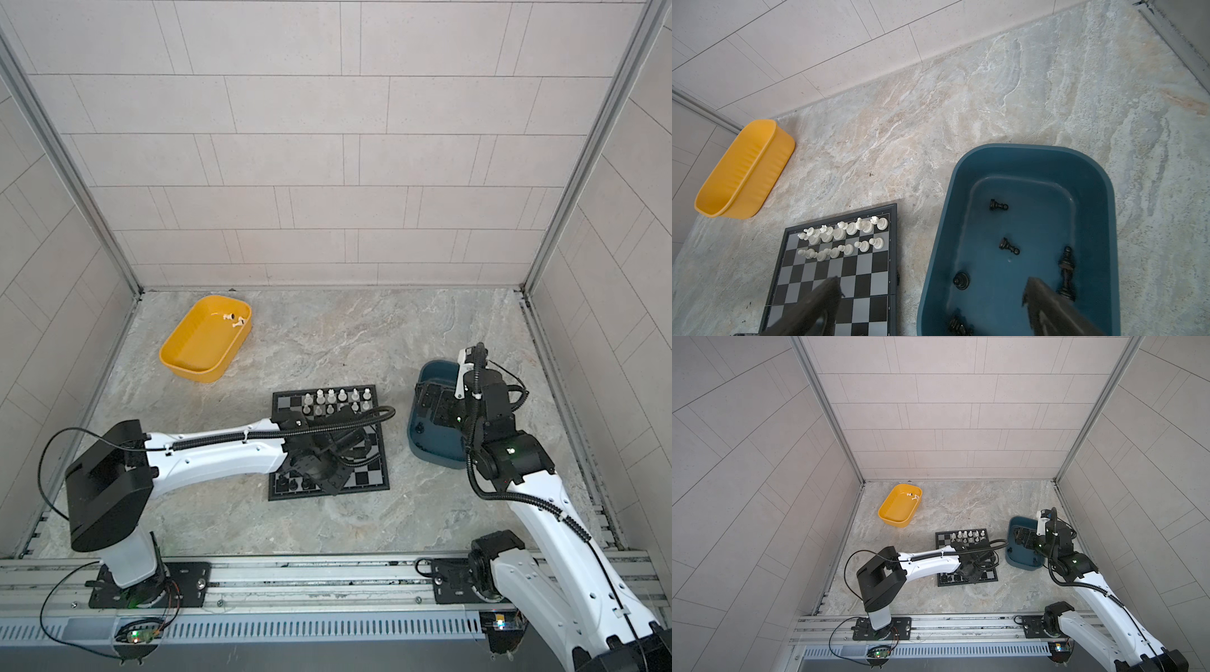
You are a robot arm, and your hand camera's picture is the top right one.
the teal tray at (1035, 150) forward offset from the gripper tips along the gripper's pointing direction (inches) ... 6.2
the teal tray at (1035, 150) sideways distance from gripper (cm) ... right by 13.0
